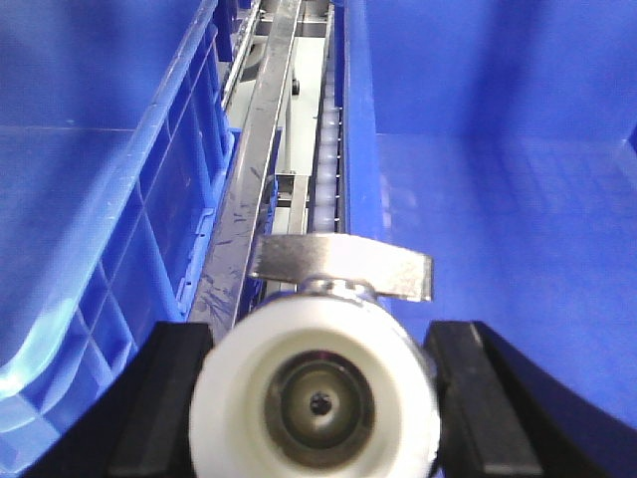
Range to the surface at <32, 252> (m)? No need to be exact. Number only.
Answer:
0.45
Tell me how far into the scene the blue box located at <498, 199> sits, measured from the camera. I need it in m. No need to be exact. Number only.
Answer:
0.50
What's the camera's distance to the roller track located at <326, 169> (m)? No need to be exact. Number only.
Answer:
0.48
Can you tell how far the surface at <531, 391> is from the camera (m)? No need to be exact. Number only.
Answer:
0.08
